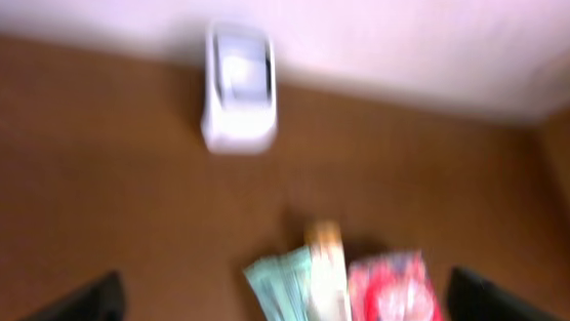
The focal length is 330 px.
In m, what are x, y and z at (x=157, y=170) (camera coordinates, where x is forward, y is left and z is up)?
(0.402, 0.154, -0.013)

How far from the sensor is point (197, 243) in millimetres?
387

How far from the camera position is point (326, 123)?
1.773 ft

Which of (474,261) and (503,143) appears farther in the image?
(503,143)

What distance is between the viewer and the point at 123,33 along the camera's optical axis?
1.478 feet

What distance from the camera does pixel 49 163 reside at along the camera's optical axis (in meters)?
0.36

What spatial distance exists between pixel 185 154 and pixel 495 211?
1.911 ft

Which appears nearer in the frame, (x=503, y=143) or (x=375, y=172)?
(x=375, y=172)

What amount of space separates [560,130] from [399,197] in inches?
21.81

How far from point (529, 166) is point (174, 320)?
796 millimetres

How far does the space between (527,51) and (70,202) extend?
755 mm

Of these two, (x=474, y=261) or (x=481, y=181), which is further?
(x=481, y=181)

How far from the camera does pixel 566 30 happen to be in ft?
1.83

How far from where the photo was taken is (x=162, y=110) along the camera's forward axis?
1.426 ft

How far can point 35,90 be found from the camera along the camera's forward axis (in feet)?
1.25

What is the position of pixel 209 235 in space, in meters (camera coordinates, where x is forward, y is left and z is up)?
(0.396, 0.090, -0.090)

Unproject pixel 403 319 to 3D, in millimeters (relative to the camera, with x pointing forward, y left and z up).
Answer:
(385, -140, -188)

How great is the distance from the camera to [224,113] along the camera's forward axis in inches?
15.79

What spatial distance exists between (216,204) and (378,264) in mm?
214

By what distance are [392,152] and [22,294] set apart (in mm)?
528

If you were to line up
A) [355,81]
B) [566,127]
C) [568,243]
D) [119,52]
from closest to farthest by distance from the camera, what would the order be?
[119,52] → [355,81] → [568,243] → [566,127]

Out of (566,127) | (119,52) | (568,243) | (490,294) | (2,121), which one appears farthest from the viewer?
(566,127)

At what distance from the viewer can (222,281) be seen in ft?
1.25
